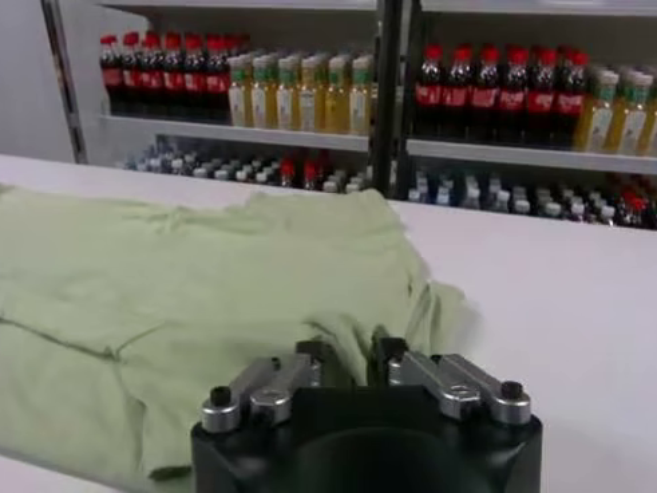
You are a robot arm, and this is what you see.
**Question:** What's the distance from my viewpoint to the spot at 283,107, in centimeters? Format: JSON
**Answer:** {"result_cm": 130.0}

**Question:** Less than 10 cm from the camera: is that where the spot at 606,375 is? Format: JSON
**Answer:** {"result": false}

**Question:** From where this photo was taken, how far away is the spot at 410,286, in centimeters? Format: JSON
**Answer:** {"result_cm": 36.8}

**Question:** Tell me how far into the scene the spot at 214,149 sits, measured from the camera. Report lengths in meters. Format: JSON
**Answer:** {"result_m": 1.635}

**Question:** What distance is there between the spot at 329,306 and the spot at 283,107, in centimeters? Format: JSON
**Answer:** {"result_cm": 106.3}

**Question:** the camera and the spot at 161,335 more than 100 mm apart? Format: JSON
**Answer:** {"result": true}

